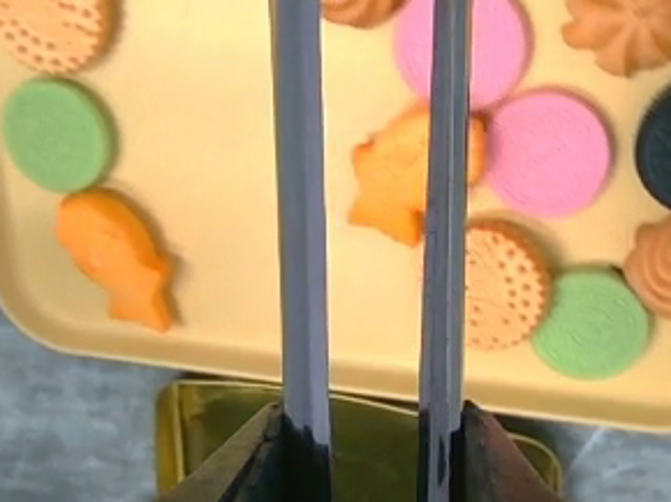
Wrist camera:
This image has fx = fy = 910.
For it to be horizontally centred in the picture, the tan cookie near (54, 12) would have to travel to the right.
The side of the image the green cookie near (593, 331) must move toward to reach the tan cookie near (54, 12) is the left.
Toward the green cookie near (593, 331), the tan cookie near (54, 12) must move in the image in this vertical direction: down.
